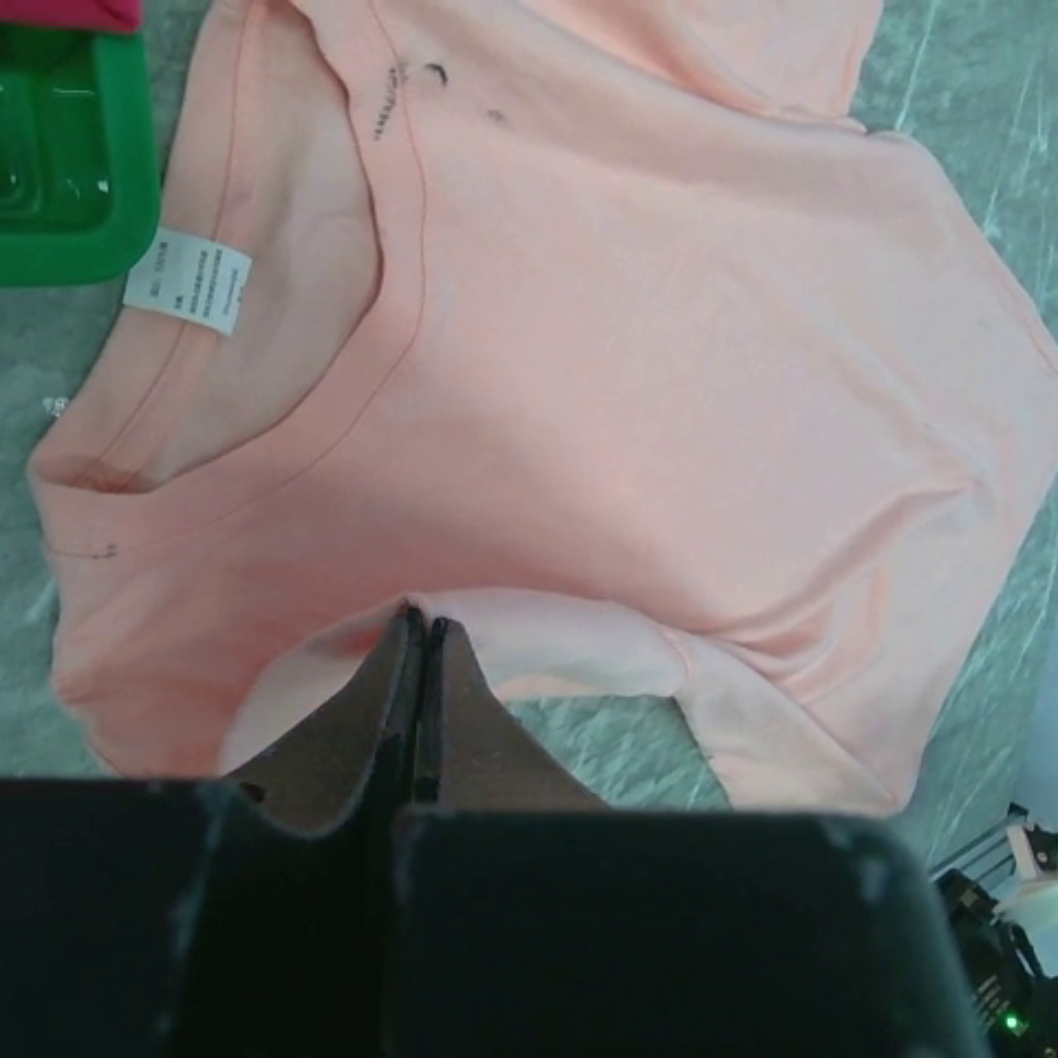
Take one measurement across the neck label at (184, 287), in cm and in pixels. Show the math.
Physical size ≈ 2.5 cm
Edges: (176, 319), (199, 238)
Size in pixels = √((199 - 176)² + (319 - 238)²) = 84 px
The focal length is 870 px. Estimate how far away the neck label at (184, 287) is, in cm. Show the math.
Depth = focal length × physical size / size in pixels = 870 × 2.5 / 84 = 25.9 cm
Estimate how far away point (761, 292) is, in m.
0.413
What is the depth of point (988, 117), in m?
0.486
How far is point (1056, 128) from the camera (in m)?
0.531
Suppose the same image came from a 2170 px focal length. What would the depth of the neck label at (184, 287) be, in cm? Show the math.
Depth = focal length × physical size / size in pixels = 2170 × 2.5 / 84 = 64.6 cm
